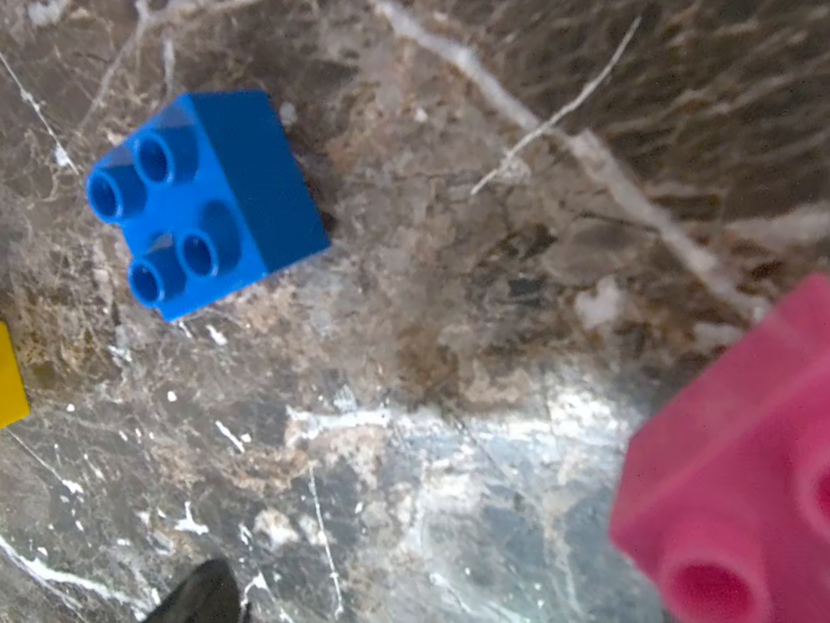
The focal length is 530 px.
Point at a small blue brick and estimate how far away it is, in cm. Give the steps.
Position in the image: (203, 193)
Endpoints: (123, 235), (292, 154)
Size in pixels = √((292 − 123)² + (235 − 154)²) = 187 px
Physical size ≈ 3.6 cm
Depth = focal length × physical size / size in pixels = 530 × 3.6 / 187 = 10.2 cm
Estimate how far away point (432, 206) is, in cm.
9.8
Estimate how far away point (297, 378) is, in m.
0.125
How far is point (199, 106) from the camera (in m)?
0.090
